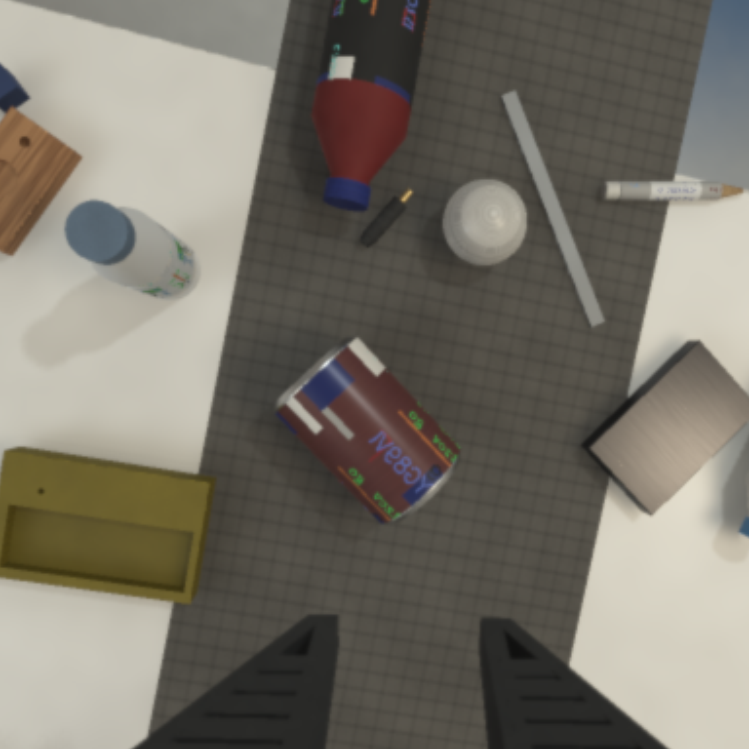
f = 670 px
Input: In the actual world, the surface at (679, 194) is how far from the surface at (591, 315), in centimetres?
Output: 10.6 centimeters
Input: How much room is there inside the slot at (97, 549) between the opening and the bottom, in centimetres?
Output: 1.2 centimeters
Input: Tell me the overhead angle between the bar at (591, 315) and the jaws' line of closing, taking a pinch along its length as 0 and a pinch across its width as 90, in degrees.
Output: 66°
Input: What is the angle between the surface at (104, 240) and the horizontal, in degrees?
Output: 0°
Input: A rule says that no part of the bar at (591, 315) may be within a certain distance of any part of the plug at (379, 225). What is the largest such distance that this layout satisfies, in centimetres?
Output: 8.5 centimeters
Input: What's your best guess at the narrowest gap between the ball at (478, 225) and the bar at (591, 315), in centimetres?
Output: 2.9 centimeters
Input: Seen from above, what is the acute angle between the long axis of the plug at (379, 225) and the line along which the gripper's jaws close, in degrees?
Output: 50°
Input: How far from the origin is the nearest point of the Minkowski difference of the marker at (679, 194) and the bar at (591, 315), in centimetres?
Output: 3.1 centimeters
